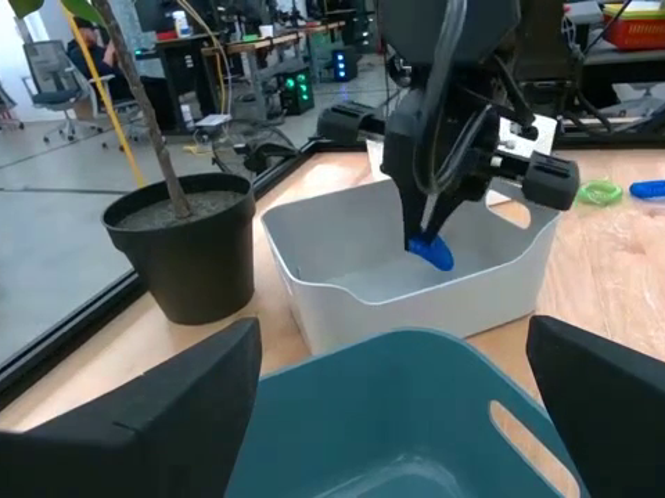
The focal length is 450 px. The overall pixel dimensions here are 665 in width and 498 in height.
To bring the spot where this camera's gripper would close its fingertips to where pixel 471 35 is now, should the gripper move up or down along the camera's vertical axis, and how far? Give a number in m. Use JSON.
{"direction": "up", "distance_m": 0.117}

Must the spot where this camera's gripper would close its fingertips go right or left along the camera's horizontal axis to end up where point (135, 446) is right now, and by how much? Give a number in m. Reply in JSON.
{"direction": "left", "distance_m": 0.040}

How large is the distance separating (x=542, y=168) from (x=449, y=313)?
11.2cm

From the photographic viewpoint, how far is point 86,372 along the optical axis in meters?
0.346

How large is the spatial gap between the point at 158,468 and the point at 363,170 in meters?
0.637

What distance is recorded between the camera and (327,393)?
0.212m

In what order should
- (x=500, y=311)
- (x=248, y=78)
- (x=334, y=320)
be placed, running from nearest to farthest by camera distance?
(x=334, y=320)
(x=500, y=311)
(x=248, y=78)

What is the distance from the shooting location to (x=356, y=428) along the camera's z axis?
0.224 m

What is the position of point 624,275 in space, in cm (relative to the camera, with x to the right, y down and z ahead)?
(24.3, 2.2, 36.1)

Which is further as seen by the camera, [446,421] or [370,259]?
[370,259]

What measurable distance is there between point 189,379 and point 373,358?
0.151 m

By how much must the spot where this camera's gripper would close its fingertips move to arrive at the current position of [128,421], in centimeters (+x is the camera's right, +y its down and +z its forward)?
(-4.2, 0.3, -4.8)

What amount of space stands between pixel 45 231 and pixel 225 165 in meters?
1.143

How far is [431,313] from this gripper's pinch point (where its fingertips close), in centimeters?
19.3

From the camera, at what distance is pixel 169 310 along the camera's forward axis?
378 millimetres

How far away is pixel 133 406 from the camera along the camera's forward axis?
0.066 metres

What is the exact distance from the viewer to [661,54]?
3.008 feet

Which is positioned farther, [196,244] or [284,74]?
[284,74]

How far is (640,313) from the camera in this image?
319 millimetres

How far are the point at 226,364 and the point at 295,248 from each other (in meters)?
0.306

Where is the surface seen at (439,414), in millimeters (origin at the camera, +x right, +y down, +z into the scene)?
(53, 82, 219)

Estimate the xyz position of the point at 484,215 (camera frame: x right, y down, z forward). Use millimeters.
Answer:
(135, -30, 393)

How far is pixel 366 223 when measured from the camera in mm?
403

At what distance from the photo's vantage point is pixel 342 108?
0.330m

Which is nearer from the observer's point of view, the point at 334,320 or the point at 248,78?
the point at 334,320

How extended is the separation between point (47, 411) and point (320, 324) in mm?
202

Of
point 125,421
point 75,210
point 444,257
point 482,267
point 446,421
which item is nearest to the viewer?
point 125,421
